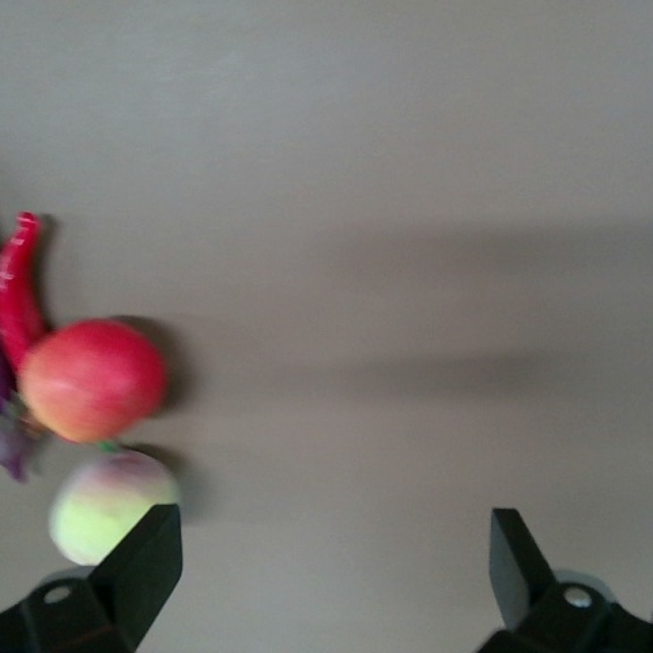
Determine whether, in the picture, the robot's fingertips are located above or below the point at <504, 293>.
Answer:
below
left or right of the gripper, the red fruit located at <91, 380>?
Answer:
left
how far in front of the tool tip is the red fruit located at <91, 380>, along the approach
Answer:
15.3 centimeters
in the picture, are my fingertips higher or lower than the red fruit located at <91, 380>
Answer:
lower
